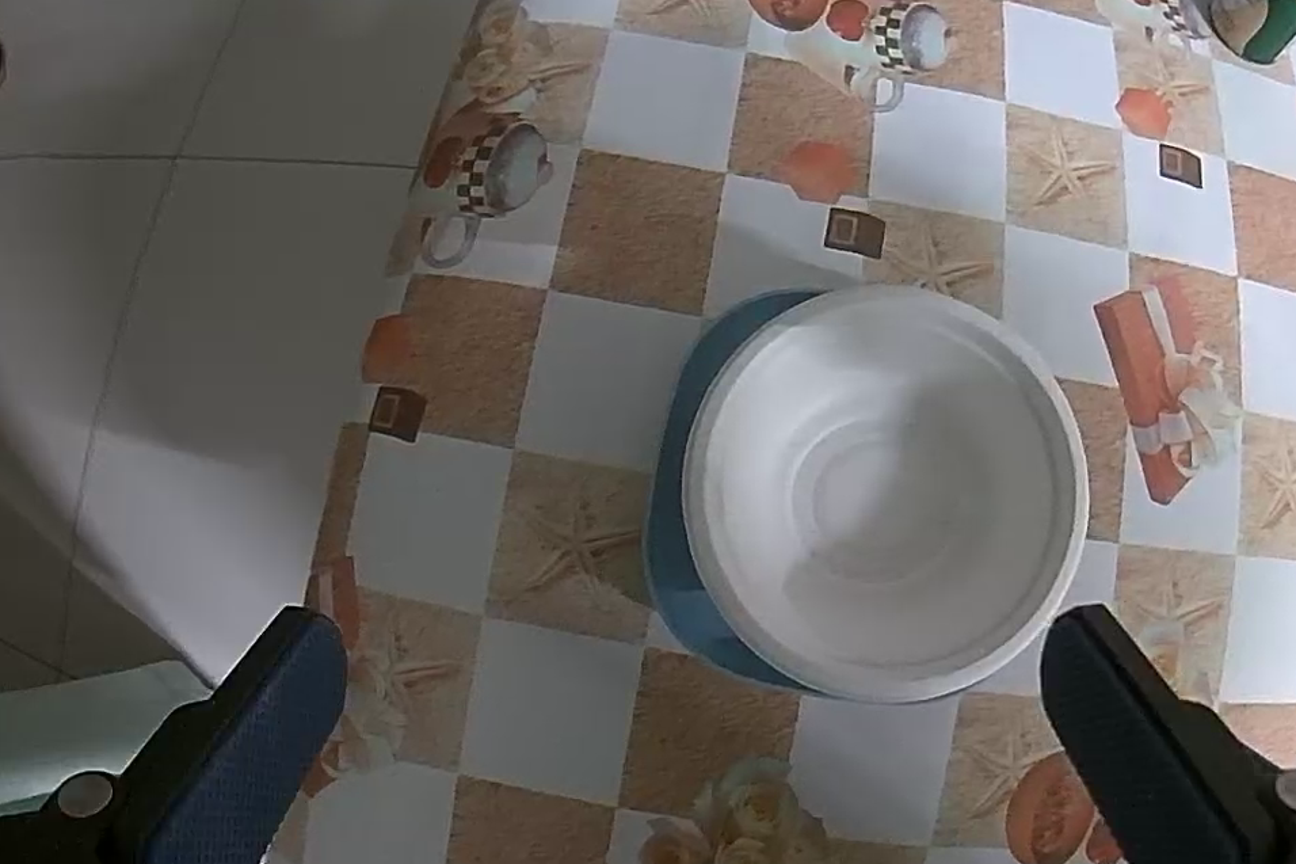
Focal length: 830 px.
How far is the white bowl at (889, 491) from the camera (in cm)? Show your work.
Physical size ≈ 13.5 cm
Edges: (832, 698), (912, 286)
Size in pixels = sqrt((912 - 832)^2 + (698 - 286)^2) = 420 px
Distance from the camera = focal length * physical size / size in pixels = 830 * 13.5 / 420 = 26.7 cm
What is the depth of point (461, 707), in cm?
29.6
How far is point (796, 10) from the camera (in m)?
0.370
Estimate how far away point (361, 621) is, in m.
0.303
